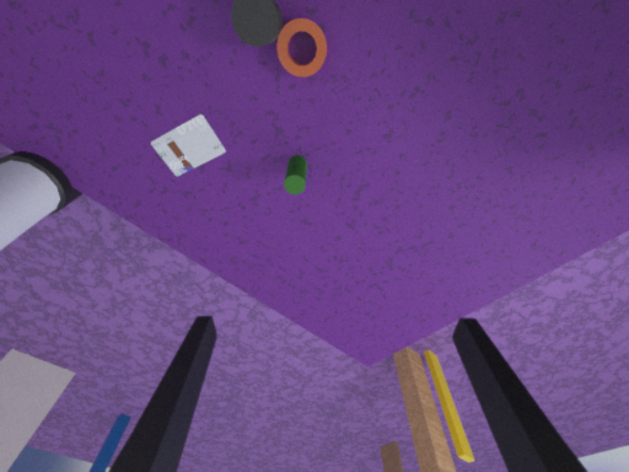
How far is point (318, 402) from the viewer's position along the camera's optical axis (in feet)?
8.245

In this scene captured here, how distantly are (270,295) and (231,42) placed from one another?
1.323 feet

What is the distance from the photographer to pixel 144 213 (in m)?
0.463

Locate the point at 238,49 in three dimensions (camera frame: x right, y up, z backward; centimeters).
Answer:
(-8.6, 21.1, -33.7)

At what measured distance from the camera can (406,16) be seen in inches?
12.55

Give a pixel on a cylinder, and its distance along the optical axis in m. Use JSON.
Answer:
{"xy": [296, 175], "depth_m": 0.352}

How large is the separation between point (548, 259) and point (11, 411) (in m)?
2.963

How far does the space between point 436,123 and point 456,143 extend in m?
0.041

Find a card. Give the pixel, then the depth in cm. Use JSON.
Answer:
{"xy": [188, 145], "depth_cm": 40.0}

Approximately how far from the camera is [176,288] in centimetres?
175.1

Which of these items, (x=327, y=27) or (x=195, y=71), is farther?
(x=195, y=71)

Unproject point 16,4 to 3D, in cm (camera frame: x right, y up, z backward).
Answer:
(-31.6, 24.6, -31.6)

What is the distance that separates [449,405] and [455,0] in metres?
2.042

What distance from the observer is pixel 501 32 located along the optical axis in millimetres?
326

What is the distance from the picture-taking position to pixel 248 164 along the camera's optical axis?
1.363ft

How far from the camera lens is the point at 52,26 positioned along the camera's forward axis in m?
0.326

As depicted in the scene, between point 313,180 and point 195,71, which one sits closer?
point 195,71

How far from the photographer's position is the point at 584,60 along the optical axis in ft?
1.118

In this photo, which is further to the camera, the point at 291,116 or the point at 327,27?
the point at 291,116
